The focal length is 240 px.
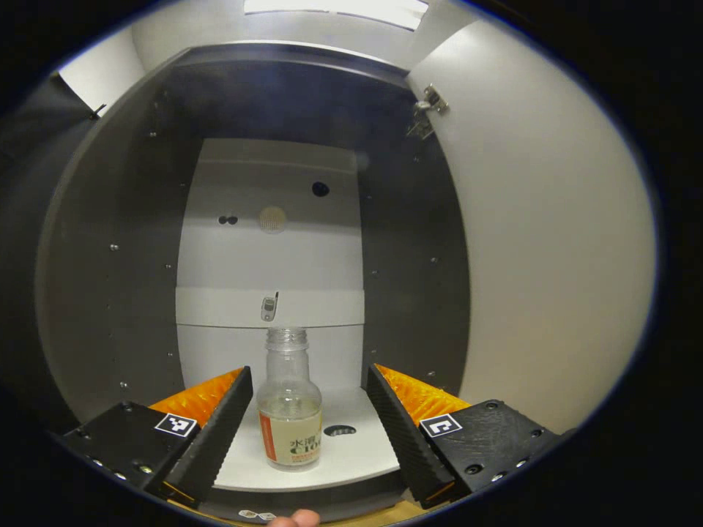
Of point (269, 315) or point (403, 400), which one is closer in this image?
point (403, 400)

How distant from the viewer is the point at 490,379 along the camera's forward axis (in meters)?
0.163

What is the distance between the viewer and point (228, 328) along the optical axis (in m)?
0.340

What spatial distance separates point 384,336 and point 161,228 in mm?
394

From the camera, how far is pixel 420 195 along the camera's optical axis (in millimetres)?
282

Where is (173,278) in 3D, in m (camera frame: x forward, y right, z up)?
(0.303, -0.291, -0.028)

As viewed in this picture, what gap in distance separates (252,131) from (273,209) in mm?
213

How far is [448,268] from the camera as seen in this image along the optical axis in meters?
0.240

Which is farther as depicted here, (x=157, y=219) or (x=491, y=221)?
(x=157, y=219)

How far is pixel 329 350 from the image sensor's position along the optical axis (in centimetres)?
39.9

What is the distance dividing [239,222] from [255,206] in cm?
4.6

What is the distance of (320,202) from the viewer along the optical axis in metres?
0.442

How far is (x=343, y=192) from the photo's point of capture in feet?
1.522

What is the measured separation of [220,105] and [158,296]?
38.3 centimetres

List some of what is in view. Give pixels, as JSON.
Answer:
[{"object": "cabinet", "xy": [107, 241]}]

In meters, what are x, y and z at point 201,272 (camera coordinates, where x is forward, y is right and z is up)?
(0.337, -0.253, -0.018)

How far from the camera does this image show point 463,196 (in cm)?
21.3

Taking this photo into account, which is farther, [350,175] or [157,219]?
[350,175]
